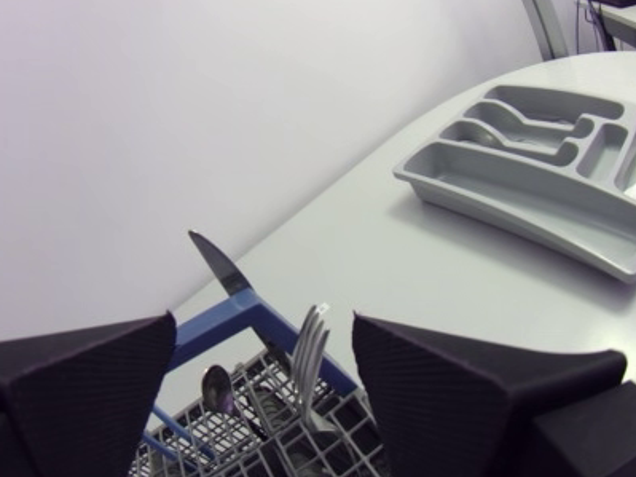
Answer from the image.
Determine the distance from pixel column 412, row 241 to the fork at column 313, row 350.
The fork at column 313, row 350 lies at a distance from pixel column 412, row 241 of about 35.3 centimetres.
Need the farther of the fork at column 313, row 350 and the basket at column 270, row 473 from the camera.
Of the fork at column 313, row 350 and the basket at column 270, row 473, the one farther from the camera is the basket.
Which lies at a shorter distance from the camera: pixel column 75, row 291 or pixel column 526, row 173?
Pixel column 75, row 291 and pixel column 526, row 173 differ in depth, and the closer of them is pixel column 526, row 173.
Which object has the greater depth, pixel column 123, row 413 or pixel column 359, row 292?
When pixel column 123, row 413 and pixel column 359, row 292 are compared by camera distance, the farther is pixel column 359, row 292.
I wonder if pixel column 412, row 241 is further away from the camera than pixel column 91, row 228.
No
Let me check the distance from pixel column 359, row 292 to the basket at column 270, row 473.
Straight-line distance, pixel column 359, row 292 to the basket at column 270, row 473: 28.5 centimetres.
